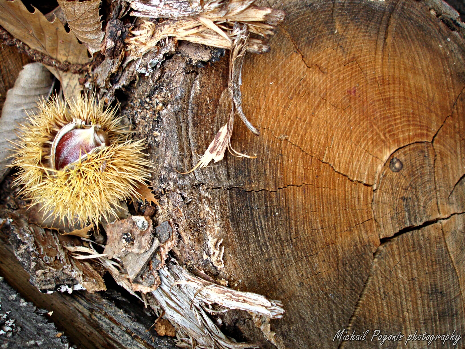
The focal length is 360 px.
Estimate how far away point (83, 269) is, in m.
0.193
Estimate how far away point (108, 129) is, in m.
0.190
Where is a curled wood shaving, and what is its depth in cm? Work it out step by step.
Location: (235, 105)
Edge pixels: (217, 161), (245, 26)
Apparent size = sqrt((245 - 217)^2 + (161 - 26)^2) = 138 px
Real size: about 6.1 cm
Depth = focal length * real size / apparent size = 360 * 6.1 / 138 = 15.9 cm
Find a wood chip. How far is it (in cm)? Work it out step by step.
Location: (138, 260)
Edge pixels: (126, 271), (159, 242)
Apparent size = sqrt((159 - 126)^2 + (271 - 242)^2) = 44 px
Real size: about 2.2 cm
Depth = focal length * real size / apparent size = 360 * 2.2 / 44 = 18.0 cm
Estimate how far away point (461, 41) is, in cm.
18.0
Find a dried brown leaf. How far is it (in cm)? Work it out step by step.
Location: (68, 83)
Edge pixels: (52, 66), (79, 95)
Apparent size = sqrt((79 - 52)^2 + (95 - 66)^2) = 40 px
Real size: about 2.3 cm
Depth = focal length * real size / apparent size = 360 * 2.3 / 40 = 20.7 cm
